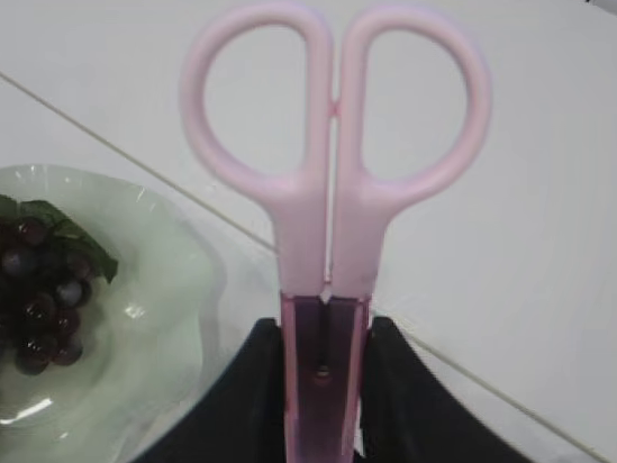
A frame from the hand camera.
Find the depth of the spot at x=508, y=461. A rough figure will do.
The scene depth at the spot at x=508, y=461 is 3 inches.

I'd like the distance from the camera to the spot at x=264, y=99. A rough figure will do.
The spot at x=264, y=99 lies at roughly 21 inches from the camera.

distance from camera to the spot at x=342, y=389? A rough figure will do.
Relative to the camera, the spot at x=342, y=389 sits at a depth of 4 inches.

